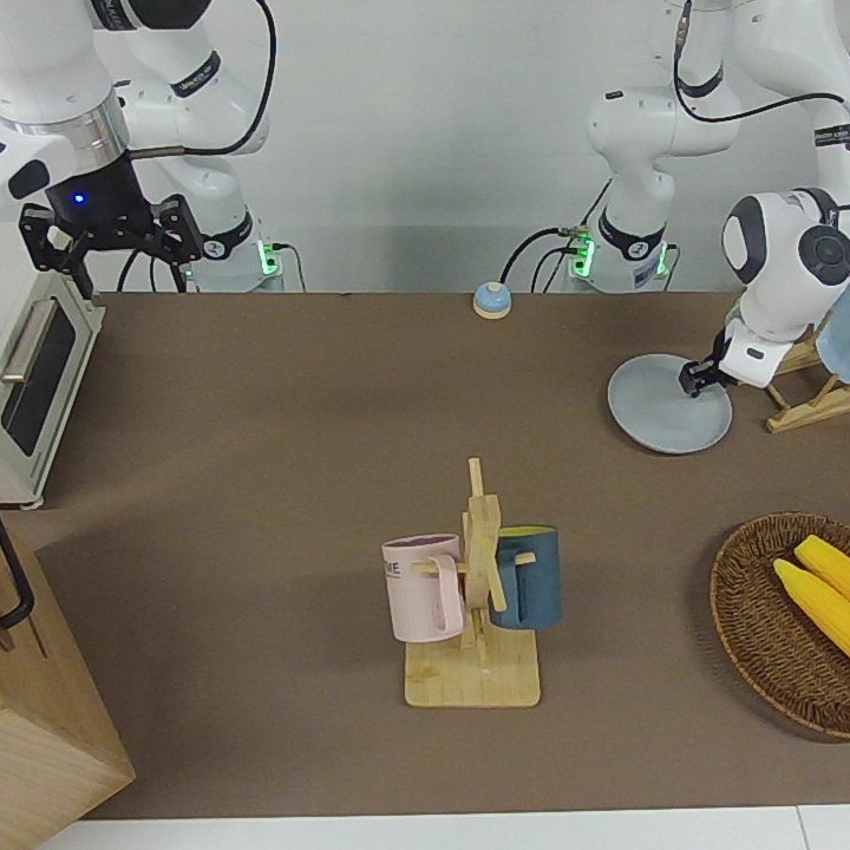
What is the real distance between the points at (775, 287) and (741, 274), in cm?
5.8
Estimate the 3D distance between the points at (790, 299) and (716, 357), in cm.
18.2
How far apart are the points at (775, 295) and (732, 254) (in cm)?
8.7
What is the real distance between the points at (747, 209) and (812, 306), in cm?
14.5
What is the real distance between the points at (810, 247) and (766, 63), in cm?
22.5
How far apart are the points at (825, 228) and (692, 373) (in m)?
0.273
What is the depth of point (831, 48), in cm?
82.8
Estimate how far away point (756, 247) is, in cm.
87.2
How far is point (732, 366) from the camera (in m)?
0.930
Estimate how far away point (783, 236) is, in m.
0.846
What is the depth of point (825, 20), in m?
0.814
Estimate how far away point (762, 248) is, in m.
0.868
